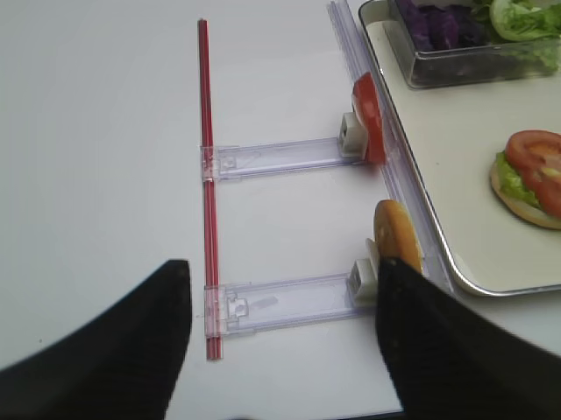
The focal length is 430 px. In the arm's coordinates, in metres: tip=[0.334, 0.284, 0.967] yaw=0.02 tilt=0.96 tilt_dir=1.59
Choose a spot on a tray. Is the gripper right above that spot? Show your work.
Tray: pixel (454, 127)
Spot straight below the gripper: (282, 400)
Error right in the image ~ 0.174 m
Error up in the image ~ 0.242 m
Image right, in the arm's axes = (cos(yaw), sin(yaw)) = (cos(0.02), sin(0.02)) = (1.000, 0.020)
Image up, in the arm's axes = (-sin(yaw), cos(yaw)) = (-0.020, 1.000)
Move = error right * image right + error up * image up = 0.174 * (1.000, 0.020) + 0.242 * (-0.020, 1.000) = (0.169, 0.245) m
Goal = tip + move = (0.334, 0.284) + (0.169, 0.245) = (0.503, 0.529) m
Distance to move = sqrt(0.169**2 + 0.245**2) = 0.298 m
Lined up (within 0.02 m)? 0.298 >= 0.02, so no
